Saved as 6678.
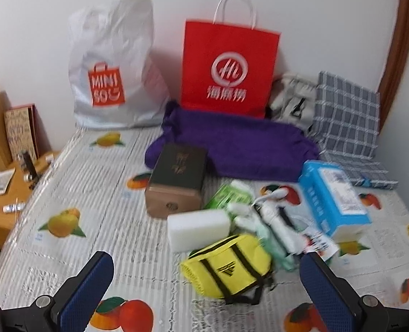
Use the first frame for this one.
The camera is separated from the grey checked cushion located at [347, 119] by 52.1 cm.
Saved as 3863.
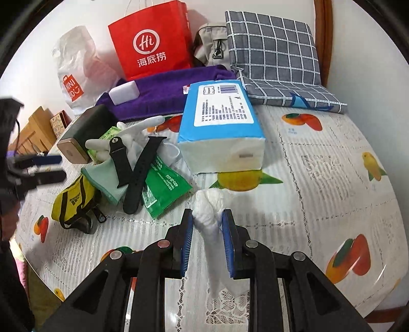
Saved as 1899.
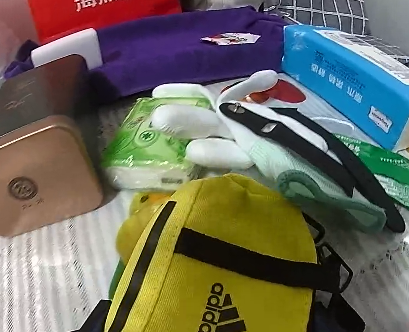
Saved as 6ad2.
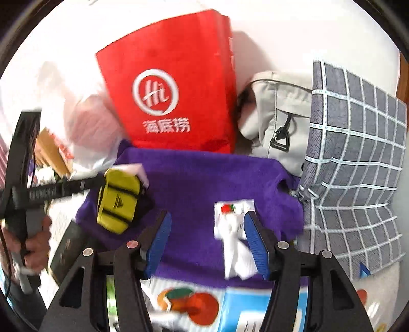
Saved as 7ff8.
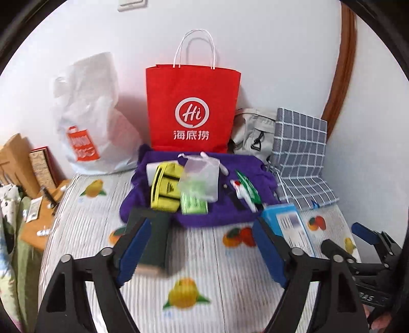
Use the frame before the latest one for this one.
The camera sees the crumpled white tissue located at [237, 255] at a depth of 17.4 cm.
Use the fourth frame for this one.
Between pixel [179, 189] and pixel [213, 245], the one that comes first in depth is pixel [213, 245].
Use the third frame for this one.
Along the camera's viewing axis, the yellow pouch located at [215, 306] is 8.8 cm out.
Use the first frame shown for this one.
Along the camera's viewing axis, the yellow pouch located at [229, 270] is 25.9 cm out.
